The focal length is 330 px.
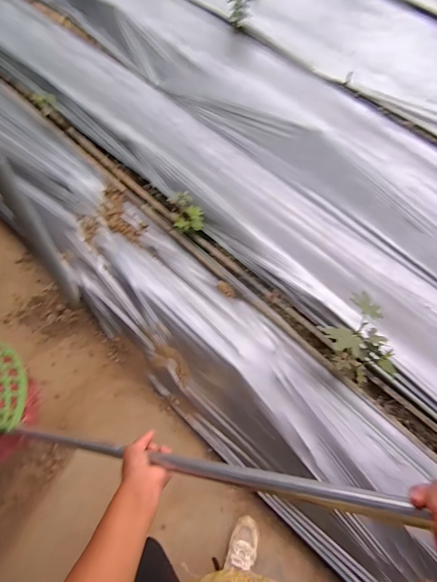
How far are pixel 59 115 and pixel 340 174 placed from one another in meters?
1.653

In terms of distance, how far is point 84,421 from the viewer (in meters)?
1.376

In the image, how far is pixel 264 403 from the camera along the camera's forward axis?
1.266 metres

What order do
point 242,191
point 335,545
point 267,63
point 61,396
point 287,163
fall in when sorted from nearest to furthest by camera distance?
point 335,545 → point 61,396 → point 242,191 → point 287,163 → point 267,63

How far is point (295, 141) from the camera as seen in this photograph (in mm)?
2102

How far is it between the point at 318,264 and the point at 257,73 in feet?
5.421

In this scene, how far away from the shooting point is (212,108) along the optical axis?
2298 millimetres

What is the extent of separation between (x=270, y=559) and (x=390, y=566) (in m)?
0.393

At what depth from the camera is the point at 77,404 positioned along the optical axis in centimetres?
139.7

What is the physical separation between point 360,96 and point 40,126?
2.020 meters

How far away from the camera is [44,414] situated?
54.00 inches

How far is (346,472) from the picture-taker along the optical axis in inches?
46.05

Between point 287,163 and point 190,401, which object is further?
point 287,163

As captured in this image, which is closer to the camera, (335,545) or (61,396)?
(335,545)

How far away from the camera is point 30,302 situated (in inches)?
60.84

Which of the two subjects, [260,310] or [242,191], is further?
[242,191]

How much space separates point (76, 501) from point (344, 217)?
6.301 feet

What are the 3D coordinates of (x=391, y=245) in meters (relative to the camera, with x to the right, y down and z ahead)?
(1.002, -0.262, 1.927)

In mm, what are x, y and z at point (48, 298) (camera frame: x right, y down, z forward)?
(-788, 36, 1547)

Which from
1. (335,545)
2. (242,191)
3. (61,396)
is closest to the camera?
(335,545)

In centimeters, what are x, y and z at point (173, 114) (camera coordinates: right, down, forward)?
(-31.1, -121.8, 230.3)

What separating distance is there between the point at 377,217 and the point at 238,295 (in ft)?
3.486

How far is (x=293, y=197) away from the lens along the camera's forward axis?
2.005 metres
